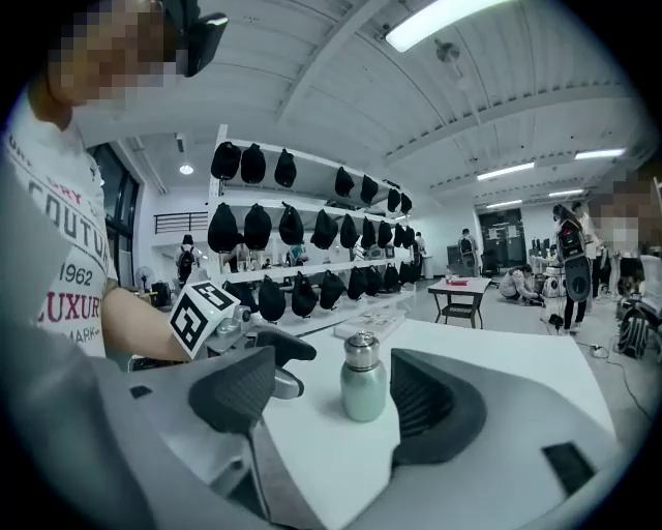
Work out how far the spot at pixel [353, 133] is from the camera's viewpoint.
Maybe 1.8 metres.
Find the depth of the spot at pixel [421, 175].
2.9 metres from the camera.
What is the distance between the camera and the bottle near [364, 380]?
Estimated at 0.2 metres.
